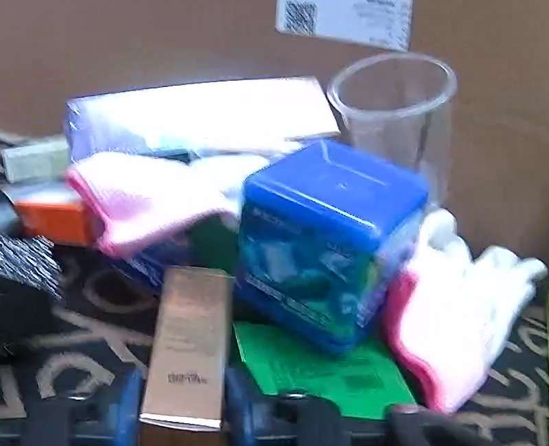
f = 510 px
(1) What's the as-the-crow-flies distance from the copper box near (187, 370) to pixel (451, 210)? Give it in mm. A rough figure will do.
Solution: 219mm
